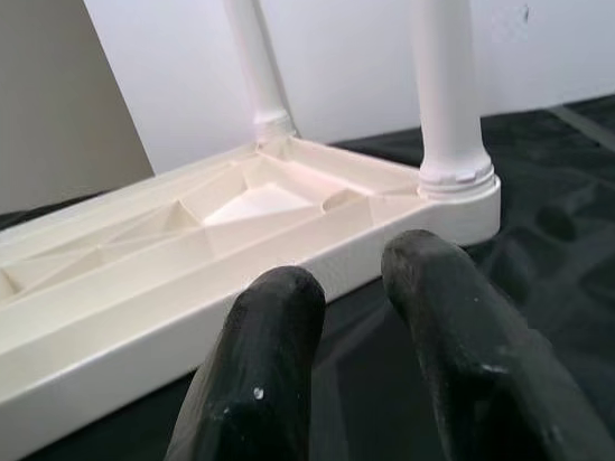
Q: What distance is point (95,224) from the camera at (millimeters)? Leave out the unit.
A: 436
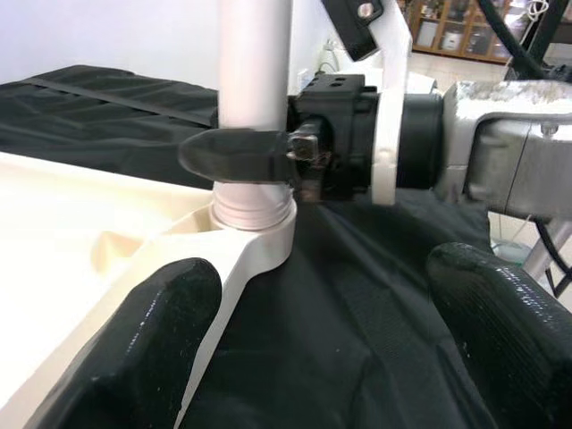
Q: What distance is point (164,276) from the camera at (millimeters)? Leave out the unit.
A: 81
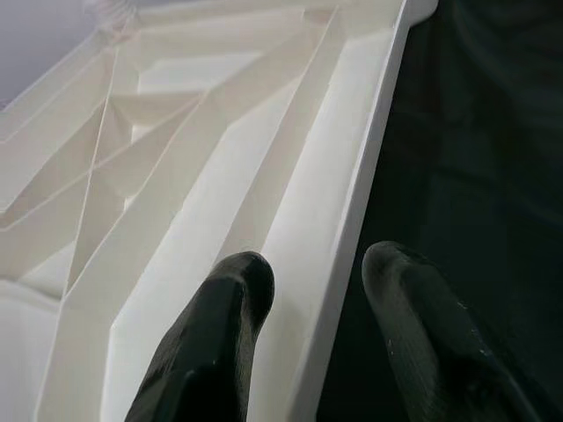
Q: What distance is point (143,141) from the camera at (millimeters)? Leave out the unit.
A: 216
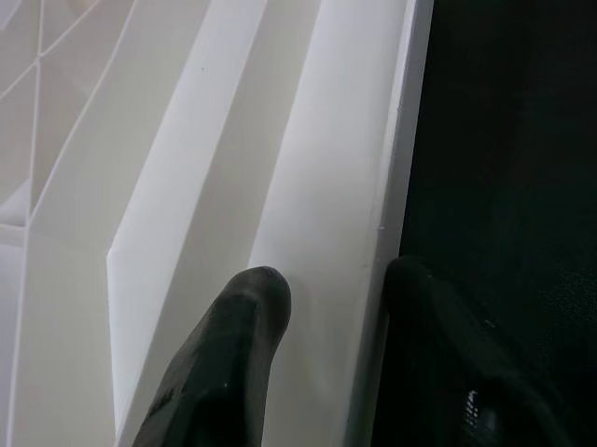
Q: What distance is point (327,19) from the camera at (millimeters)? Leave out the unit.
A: 167
